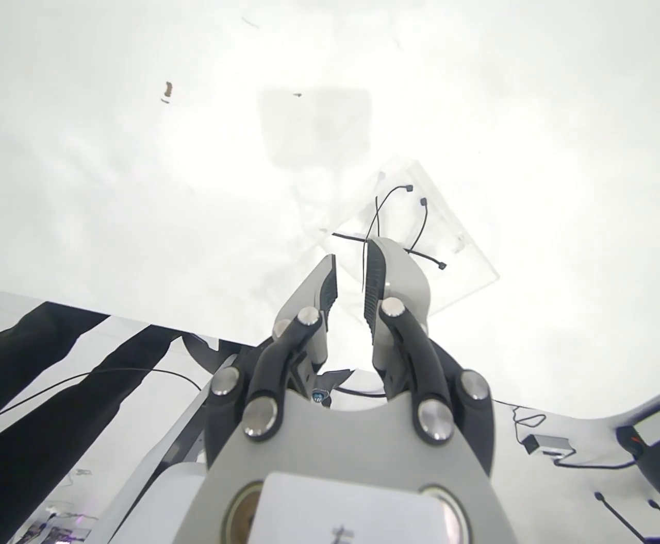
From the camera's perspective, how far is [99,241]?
18.5 centimetres

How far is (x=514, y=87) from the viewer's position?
127 mm

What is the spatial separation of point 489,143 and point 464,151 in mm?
15

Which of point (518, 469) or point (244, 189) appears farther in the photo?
point (518, 469)

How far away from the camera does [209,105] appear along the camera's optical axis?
0.450 ft

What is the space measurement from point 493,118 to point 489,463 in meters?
0.160

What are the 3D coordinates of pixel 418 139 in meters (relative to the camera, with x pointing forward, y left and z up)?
(0.141, -0.042, 0.071)

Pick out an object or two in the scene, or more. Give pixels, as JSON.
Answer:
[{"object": "clear tray", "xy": [464, 257]}]

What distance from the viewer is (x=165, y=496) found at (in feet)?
0.964

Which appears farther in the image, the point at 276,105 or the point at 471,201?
the point at 471,201

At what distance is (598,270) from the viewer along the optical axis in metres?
0.178

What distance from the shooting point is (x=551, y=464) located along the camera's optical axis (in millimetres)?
1718

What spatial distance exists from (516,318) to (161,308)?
1.077ft

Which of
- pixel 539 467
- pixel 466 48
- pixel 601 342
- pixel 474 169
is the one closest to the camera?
pixel 466 48

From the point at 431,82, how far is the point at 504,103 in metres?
0.043

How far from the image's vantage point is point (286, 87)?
0.131 meters

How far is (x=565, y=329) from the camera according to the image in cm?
20.9

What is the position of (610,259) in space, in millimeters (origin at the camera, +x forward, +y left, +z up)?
(174, -197, -4)
